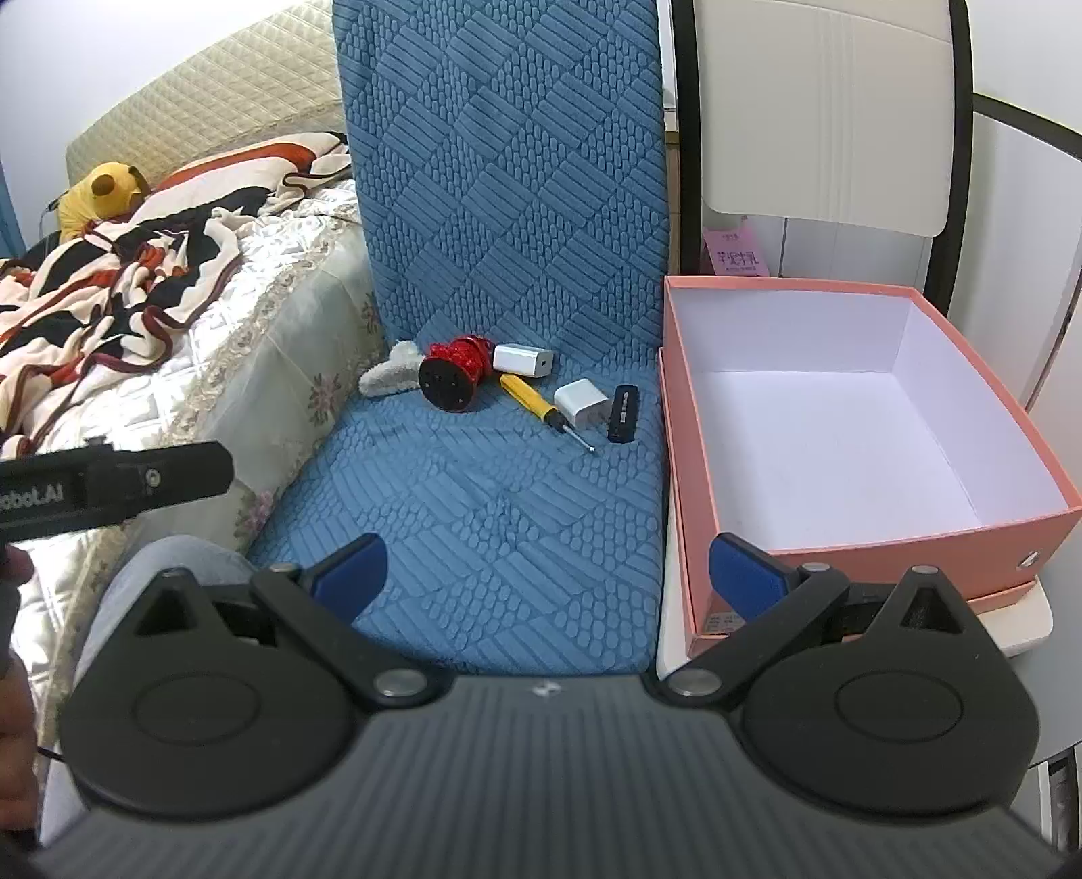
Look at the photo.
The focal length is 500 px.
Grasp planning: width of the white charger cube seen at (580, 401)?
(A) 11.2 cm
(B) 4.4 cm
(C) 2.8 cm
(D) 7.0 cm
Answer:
(B) 4.4 cm
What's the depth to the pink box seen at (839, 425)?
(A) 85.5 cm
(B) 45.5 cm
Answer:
(B) 45.5 cm
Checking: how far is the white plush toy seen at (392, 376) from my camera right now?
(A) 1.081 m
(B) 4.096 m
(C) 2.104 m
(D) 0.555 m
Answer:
(D) 0.555 m
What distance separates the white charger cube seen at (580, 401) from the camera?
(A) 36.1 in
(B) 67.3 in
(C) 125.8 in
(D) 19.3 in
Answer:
(D) 19.3 in
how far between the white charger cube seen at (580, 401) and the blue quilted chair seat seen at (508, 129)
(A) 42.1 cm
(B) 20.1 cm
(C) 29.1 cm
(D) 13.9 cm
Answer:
(C) 29.1 cm
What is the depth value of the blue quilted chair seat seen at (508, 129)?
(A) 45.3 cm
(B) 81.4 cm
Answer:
(A) 45.3 cm
